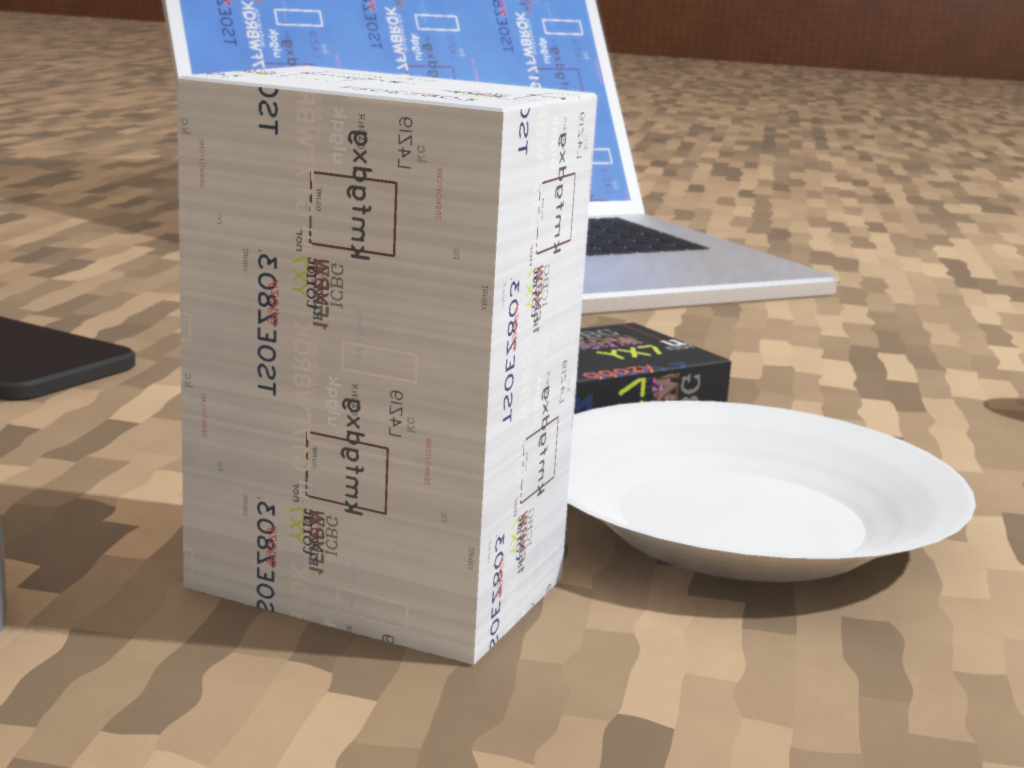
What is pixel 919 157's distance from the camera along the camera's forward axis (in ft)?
5.121

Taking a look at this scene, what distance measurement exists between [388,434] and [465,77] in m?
0.659

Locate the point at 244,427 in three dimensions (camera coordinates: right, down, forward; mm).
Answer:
(-74, 12, 386)

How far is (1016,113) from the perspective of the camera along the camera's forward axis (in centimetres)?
221.0

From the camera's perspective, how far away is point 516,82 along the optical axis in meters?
1.003

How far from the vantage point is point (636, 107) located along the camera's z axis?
1942 mm

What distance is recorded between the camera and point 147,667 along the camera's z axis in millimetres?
364

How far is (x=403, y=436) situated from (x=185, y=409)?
0.070 metres

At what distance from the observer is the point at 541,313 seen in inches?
14.83

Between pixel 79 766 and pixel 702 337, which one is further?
pixel 702 337

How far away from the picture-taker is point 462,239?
1.130 feet

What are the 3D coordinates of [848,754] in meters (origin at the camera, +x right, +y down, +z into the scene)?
(0.083, 0.091, 0.343)

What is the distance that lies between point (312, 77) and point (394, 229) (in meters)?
0.062

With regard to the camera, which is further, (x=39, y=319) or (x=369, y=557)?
(x=39, y=319)

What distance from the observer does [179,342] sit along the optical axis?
2.178 ft

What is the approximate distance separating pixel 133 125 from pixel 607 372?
101.6 cm

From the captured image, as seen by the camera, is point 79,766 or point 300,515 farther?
point 300,515
